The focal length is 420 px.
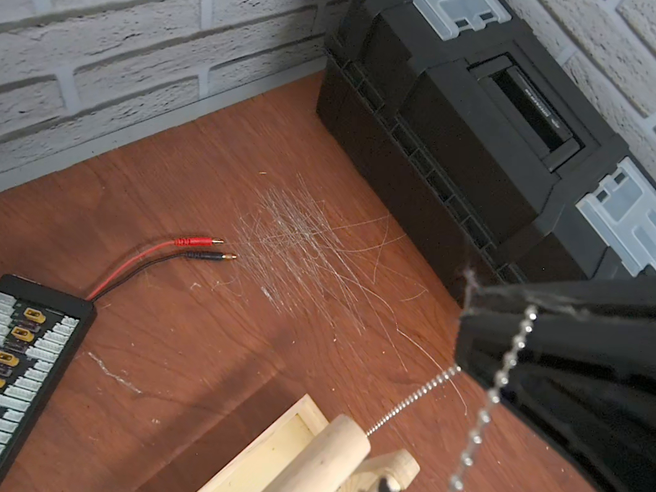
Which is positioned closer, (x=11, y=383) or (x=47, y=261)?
(x=11, y=383)

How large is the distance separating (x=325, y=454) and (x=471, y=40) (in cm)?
40.3

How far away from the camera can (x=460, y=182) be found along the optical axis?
0.41m

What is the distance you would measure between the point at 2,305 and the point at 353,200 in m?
0.34

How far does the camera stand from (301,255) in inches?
18.27

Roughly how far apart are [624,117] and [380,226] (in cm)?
30.9

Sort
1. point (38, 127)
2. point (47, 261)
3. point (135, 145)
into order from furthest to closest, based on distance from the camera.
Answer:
1. point (135, 145)
2. point (38, 127)
3. point (47, 261)

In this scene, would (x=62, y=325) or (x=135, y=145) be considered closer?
(x=62, y=325)

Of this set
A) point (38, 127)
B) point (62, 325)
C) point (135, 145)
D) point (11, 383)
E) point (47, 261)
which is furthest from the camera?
point (135, 145)

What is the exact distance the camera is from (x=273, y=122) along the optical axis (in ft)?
1.75

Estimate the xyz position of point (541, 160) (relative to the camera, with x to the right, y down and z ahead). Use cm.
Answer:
(20.0, -7.4, 37.0)

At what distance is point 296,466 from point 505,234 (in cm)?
31.7

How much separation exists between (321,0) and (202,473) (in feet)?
1.71

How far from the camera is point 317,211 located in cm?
49.4

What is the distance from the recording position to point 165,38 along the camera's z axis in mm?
449

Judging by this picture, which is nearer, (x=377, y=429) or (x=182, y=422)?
(x=182, y=422)

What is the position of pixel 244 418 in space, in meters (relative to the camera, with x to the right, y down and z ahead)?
(-0.072, 0.144, 0.375)

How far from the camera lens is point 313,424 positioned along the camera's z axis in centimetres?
36.7

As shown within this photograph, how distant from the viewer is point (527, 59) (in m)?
0.44

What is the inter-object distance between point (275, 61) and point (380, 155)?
0.689 ft

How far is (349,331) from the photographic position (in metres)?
0.44

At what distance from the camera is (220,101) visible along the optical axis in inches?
21.55

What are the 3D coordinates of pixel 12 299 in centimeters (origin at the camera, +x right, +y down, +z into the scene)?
(-24.0, 4.0, 35.7)
